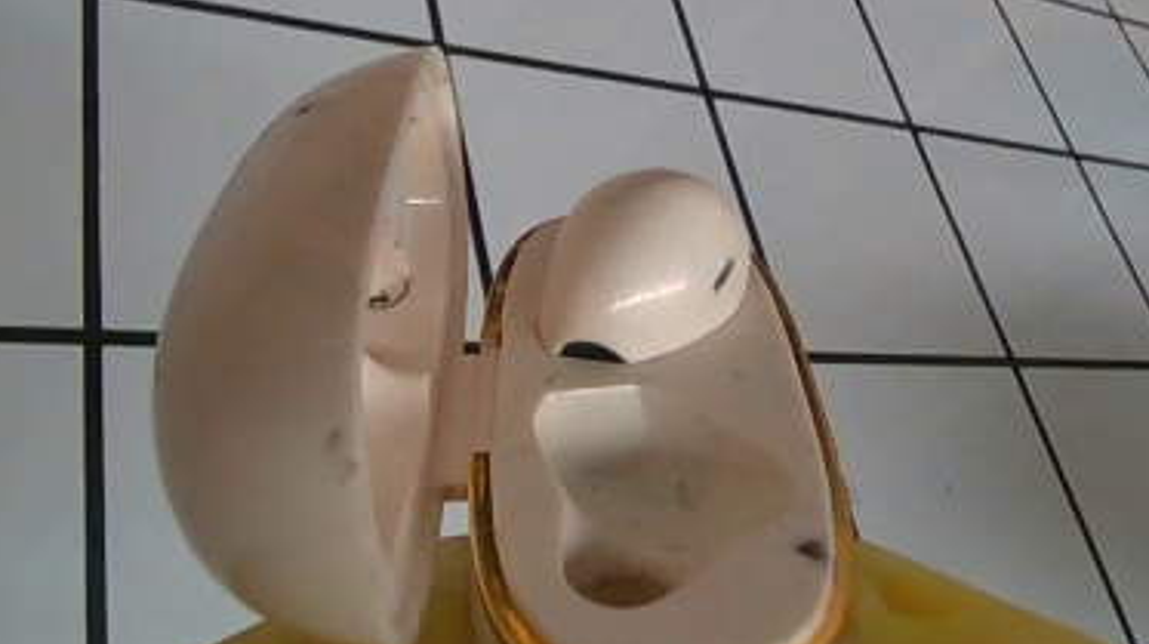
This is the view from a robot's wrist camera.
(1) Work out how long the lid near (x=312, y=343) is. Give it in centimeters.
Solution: 3.5 centimeters.
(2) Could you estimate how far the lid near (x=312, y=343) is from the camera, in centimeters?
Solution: 6.2 centimeters.
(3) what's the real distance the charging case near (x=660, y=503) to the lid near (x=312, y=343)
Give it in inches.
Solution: They're about 1.0 inches apart.
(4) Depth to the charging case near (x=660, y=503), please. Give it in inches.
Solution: 3.0 inches, roughly.
